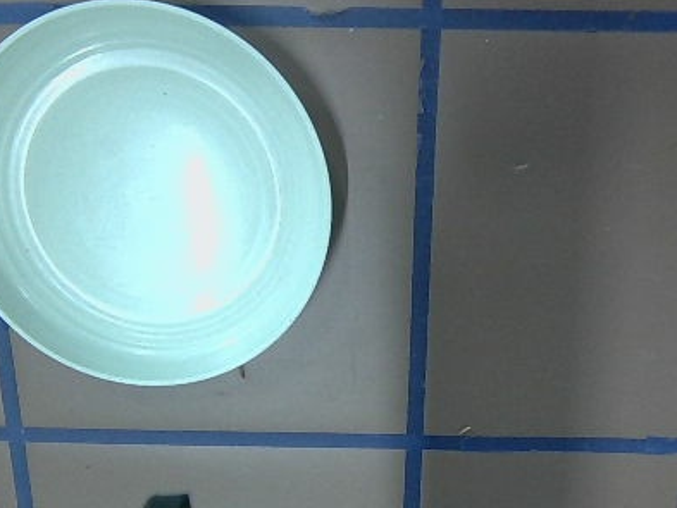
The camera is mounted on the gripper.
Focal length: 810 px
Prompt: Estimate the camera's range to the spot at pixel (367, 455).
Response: 47.1cm

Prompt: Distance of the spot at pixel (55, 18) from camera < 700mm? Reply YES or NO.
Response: YES

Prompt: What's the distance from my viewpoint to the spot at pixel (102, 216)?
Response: 43.8cm

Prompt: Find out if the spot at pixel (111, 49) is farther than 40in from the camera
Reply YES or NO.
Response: NO

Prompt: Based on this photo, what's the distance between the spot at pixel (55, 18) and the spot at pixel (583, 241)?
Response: 28.6cm

